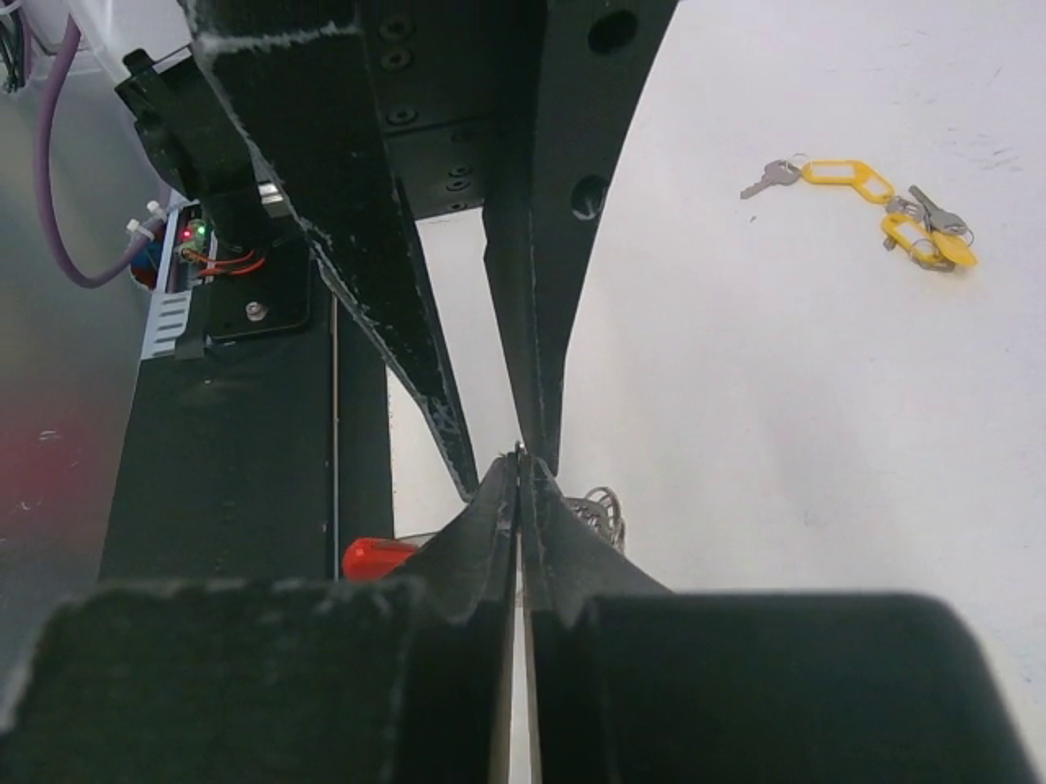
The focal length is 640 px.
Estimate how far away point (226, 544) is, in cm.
35.6
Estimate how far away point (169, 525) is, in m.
0.363
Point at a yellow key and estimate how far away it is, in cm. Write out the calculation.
Pixel: (858, 175)
Endpoints: (807, 163), (893, 190)
Size in pixels = sqrt((893 - 807)^2 + (190 - 163)^2) = 90 px
Actual size ≈ 6.4 cm
Depth = focal length * actual size / size in pixels = 640 * 6.4 / 90 = 45.5 cm
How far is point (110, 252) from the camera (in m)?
0.489
